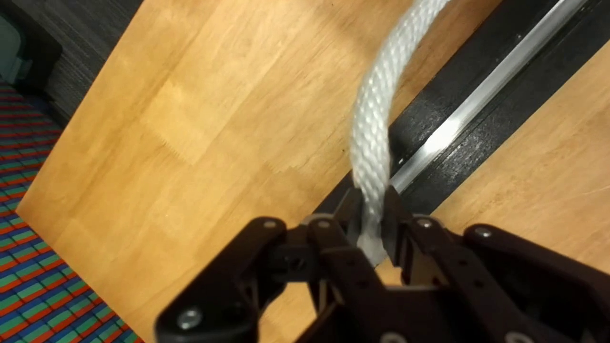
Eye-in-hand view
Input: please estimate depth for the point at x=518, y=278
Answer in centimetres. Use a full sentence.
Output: By my estimate, the point at x=518, y=278 is 10.7 cm from the camera.
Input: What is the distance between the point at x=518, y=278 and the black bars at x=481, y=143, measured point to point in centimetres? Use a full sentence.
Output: The point at x=518, y=278 and the black bars at x=481, y=143 are 16.4 cm apart.
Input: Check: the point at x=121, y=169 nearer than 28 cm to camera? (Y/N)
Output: N.
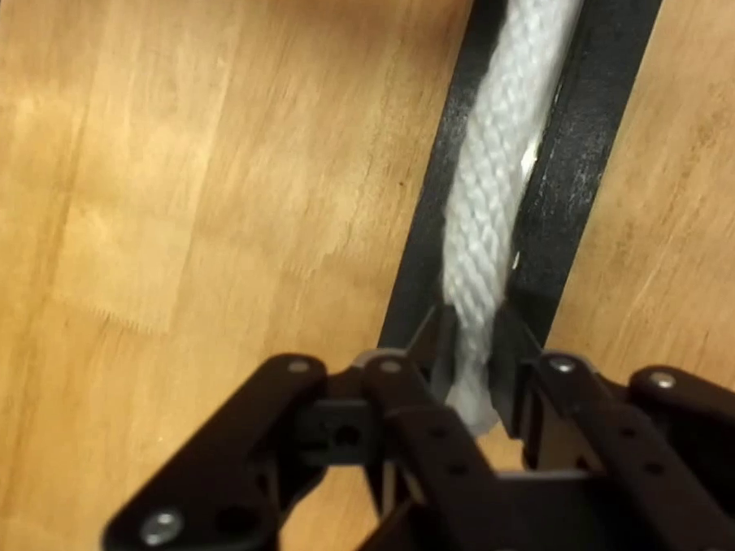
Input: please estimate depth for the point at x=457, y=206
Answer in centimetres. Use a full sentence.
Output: By my estimate, the point at x=457, y=206 is 16.5 cm from the camera.
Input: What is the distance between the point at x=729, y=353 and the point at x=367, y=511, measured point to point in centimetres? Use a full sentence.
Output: The point at x=729, y=353 and the point at x=367, y=511 are 24.3 cm apart.
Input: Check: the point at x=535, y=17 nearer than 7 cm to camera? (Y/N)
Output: N.
